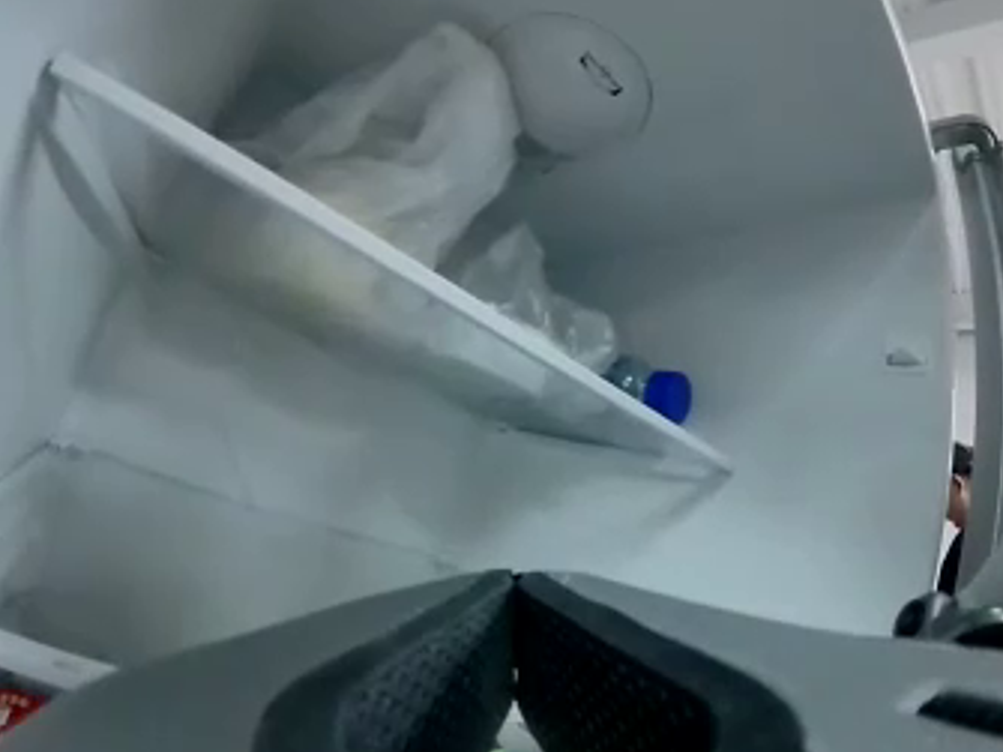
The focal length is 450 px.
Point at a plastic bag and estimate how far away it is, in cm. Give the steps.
Location: (507, 277)
Opposite edges: (487, 249), (605, 367)
Apparent size = √((605 − 487)² + (367 − 249)²) = 167 px
Actual size ≈ 11.7 cm
Distance from the camera = focal length × actual size / apparent size = 450 × 11.7 / 167 = 31.5 cm
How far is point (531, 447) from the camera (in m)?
0.47
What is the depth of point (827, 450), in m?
0.27
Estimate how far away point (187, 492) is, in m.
0.33
